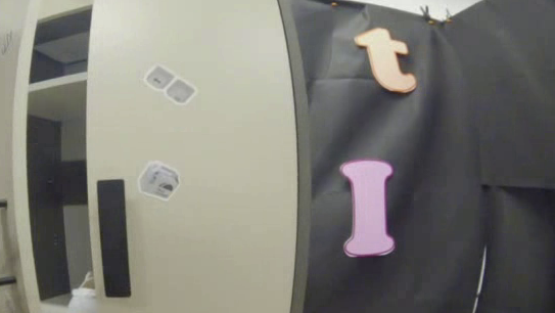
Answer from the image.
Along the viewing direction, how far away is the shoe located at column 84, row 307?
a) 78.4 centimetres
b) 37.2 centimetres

b)

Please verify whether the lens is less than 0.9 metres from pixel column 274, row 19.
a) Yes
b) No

a)

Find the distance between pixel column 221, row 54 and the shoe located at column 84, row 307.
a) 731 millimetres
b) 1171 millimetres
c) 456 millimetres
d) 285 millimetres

c)

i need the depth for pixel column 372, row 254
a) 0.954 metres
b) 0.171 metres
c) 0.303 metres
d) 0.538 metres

a)

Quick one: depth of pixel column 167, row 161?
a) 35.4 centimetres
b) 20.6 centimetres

a)

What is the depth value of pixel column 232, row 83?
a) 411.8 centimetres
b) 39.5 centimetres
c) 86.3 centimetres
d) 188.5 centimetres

b)

